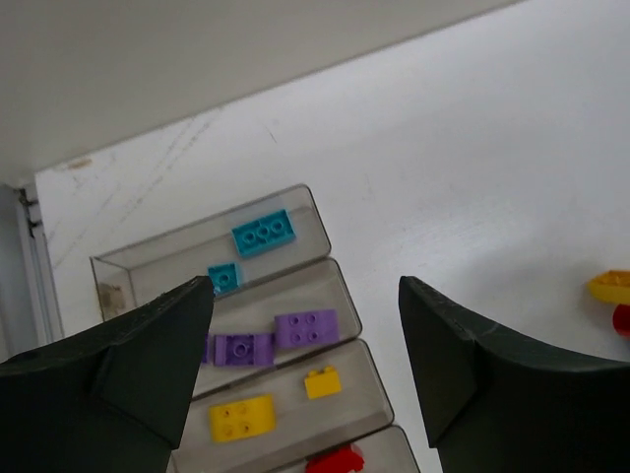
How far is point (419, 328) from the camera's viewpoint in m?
0.118

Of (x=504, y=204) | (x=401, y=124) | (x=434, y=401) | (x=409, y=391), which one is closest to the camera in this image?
(x=434, y=401)

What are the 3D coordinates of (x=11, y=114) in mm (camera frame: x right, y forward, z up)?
(-310, 386, 128)

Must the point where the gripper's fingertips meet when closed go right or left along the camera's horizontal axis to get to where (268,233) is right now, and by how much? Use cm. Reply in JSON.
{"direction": "left", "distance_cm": 4.8}

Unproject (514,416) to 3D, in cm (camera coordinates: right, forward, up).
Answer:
(3.2, 6.3, -2.9)

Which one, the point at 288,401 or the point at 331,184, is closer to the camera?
the point at 288,401

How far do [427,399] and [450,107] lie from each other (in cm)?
42.8

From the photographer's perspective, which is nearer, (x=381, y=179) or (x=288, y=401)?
(x=288, y=401)

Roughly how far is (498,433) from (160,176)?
1.521 ft

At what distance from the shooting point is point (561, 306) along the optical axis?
40.0 centimetres

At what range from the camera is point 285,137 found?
18.32 inches

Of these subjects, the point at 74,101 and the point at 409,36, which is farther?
the point at 409,36

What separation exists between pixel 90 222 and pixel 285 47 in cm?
30.5

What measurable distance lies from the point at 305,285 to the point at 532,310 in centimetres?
24.0

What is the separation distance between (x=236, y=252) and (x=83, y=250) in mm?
182

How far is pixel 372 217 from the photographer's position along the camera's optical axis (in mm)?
435

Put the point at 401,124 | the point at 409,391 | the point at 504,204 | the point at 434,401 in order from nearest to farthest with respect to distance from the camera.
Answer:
1. the point at 434,401
2. the point at 409,391
3. the point at 504,204
4. the point at 401,124

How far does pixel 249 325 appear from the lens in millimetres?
413

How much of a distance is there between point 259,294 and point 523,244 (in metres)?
0.293

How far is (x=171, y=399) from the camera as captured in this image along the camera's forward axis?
110 mm

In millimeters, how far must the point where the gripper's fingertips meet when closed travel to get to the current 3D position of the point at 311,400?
281

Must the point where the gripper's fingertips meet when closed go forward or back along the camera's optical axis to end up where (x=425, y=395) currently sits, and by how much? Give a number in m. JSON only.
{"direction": "back", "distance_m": 0.036}

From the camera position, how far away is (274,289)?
0.420 metres

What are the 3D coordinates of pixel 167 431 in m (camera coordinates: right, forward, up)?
(-0.042, 0.107, -0.053)

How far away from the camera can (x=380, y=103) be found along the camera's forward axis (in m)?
0.469

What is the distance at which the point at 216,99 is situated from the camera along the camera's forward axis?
18.36 inches

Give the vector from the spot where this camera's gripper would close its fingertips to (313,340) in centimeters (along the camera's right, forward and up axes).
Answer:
(0.2, 21.1, -7.6)
